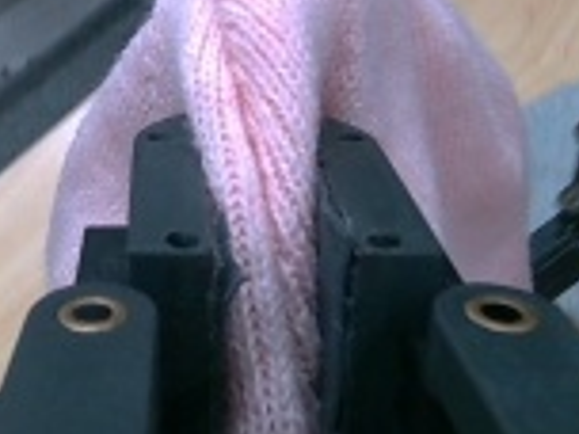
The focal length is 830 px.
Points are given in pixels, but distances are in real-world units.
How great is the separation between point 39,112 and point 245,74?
150.8 cm

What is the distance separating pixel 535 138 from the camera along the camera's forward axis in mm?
536

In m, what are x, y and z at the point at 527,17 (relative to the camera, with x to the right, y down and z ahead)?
(0.171, -0.147, 0.623)

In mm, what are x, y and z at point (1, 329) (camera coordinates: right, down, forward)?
(-175, 69, 490)

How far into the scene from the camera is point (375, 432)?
8.8cm

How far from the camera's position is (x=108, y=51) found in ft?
5.35

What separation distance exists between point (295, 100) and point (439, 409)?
4.3cm

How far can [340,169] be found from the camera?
0.10 meters

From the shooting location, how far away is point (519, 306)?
0.08m

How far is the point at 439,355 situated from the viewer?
0.241 ft

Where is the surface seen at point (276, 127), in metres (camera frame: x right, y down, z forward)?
(-0.002, -0.011, 0.100)

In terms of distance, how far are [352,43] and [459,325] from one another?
0.07 m

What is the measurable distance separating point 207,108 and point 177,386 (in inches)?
1.44

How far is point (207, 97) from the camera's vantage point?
105 millimetres

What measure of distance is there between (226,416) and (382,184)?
3.1 centimetres

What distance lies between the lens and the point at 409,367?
8.5cm

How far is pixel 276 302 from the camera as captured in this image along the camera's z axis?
0.301 ft
